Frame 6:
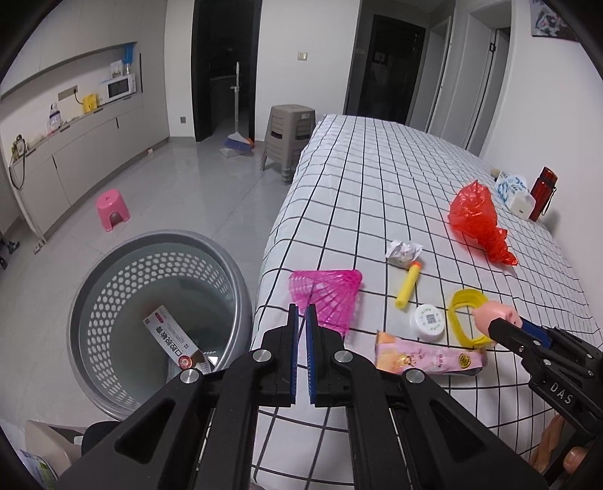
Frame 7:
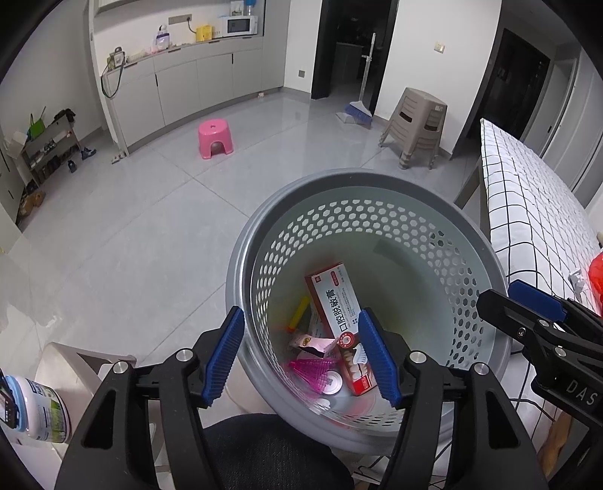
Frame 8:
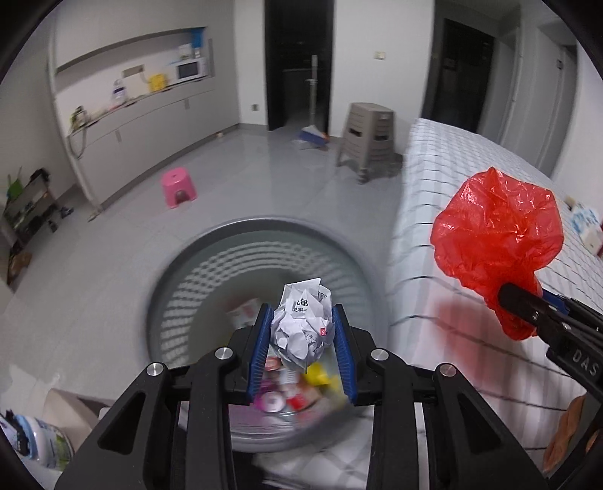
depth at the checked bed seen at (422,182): 35.6 centimetres
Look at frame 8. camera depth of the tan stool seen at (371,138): 149.6 centimetres
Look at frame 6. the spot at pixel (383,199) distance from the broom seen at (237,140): 208.6 centimetres
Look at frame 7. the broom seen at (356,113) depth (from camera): 188.6 centimetres
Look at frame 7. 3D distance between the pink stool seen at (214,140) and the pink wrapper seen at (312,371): 157.1 centimetres
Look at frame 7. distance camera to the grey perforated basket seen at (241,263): 16.1 centimetres
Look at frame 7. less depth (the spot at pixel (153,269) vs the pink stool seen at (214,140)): the spot at pixel (153,269)
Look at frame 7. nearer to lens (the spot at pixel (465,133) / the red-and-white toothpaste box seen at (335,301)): the red-and-white toothpaste box seen at (335,301)
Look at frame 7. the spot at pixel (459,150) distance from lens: 208.3 centimetres
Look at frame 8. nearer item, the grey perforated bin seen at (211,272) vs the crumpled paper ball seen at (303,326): the crumpled paper ball
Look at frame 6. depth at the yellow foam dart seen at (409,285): 23.2 centimetres
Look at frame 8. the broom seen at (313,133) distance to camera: 205.5 centimetres
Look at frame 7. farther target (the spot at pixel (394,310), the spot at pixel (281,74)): the spot at pixel (281,74)
